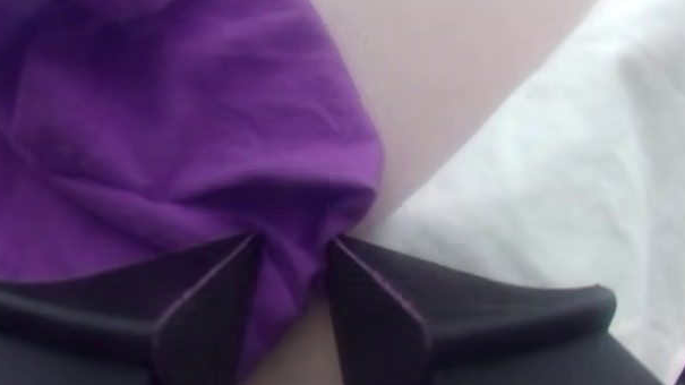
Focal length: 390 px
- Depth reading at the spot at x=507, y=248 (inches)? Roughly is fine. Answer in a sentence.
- The distance from the camera to the spot at x=507, y=248 is 3in.
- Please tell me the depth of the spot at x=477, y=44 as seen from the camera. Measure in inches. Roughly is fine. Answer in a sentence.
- The distance between the lens and the spot at x=477, y=44 is 5in.
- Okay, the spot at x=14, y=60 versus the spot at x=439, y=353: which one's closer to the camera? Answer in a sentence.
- Measured from the camera, the closer of the spot at x=14, y=60 and the spot at x=439, y=353 is the spot at x=439, y=353.
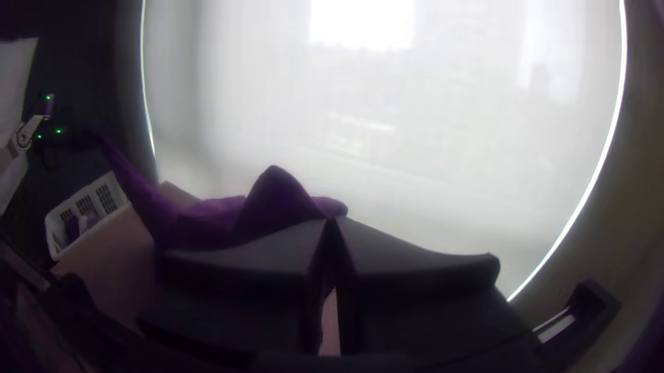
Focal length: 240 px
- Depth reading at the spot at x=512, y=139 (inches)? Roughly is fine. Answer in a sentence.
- The distance from the camera to the spot at x=512, y=139 is 18in.
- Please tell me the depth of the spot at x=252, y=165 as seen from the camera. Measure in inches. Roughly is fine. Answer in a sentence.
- The distance between the lens and the spot at x=252, y=165 is 31in.
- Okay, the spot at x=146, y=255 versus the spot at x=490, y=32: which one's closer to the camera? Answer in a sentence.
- Measured from the camera, the closer of the spot at x=146, y=255 and the spot at x=490, y=32 is the spot at x=490, y=32.
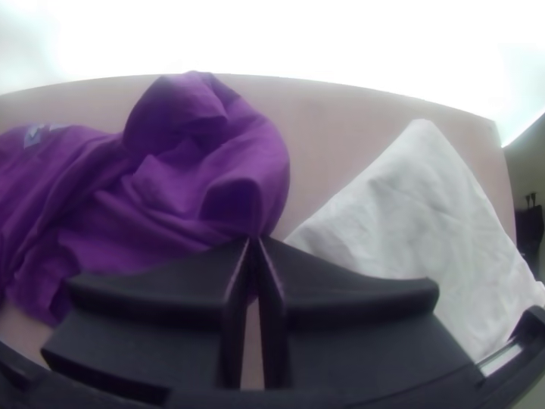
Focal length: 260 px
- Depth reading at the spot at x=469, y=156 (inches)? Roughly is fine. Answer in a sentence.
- The distance from the camera to the spot at x=469, y=156 is 11in.
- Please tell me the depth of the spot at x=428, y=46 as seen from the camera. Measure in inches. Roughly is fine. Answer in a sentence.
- The distance between the lens and the spot at x=428, y=46 is 12in.
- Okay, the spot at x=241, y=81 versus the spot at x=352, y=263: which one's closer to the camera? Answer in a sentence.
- Measured from the camera, the closer of the spot at x=241, y=81 and the spot at x=352, y=263 is the spot at x=352, y=263.
